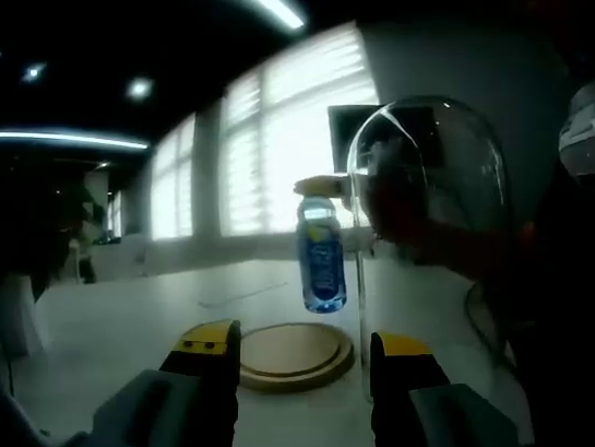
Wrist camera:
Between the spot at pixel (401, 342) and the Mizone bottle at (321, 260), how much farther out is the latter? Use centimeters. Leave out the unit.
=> 26.0
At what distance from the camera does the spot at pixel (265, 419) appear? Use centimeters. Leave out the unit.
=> 15.2
